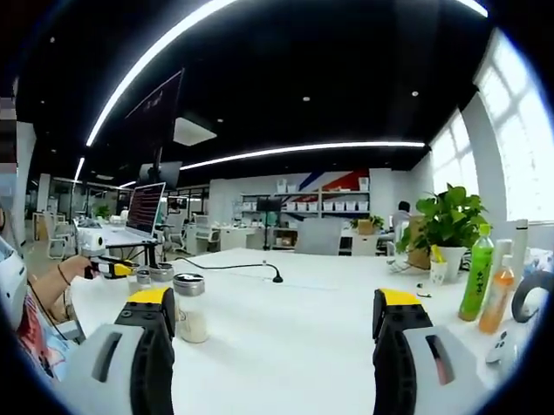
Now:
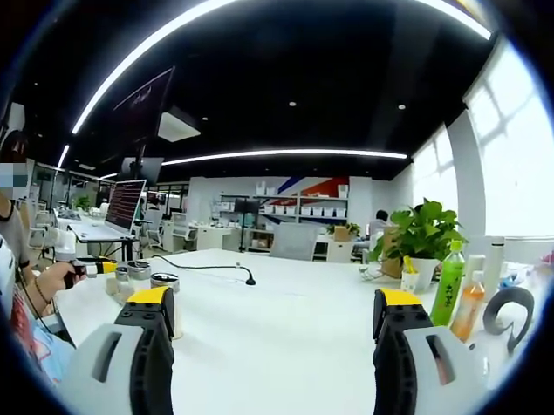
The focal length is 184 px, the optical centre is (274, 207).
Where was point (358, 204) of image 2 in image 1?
[379, 196]
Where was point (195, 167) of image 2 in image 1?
[214, 170]
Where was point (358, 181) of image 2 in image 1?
[378, 173]
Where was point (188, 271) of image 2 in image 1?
[212, 271]
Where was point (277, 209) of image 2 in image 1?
[300, 206]
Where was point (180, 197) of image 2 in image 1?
[201, 200]
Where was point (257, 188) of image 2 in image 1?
[278, 186]
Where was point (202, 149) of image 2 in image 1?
[220, 151]
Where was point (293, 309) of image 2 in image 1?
[322, 306]
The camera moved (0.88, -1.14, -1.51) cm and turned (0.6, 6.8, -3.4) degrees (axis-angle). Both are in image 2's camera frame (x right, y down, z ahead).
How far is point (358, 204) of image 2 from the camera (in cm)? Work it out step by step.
In image 1: (379, 196)
Lens distortion: too large to triangulate
Depth ≈ 490.9 cm
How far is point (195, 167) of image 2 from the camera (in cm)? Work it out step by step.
In image 1: (214, 170)
Lens distortion: too large to triangulate
Depth ≈ 530.8 cm
